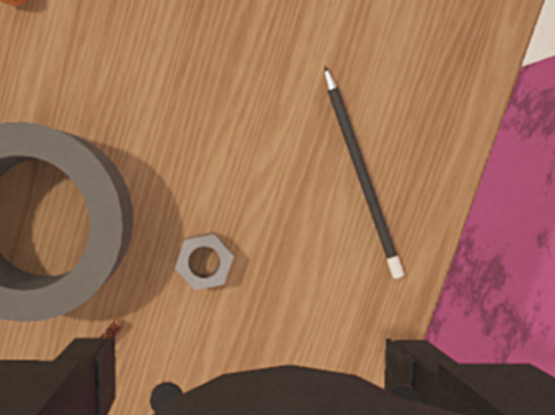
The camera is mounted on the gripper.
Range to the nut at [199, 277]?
Somewhere near 35.2 cm.
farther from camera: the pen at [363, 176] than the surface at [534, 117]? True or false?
False
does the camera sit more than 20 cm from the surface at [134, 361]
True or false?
True
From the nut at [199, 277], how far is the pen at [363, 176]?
Around 12.1 cm, point to point.
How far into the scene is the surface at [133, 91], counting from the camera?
The depth is 35.7 cm.
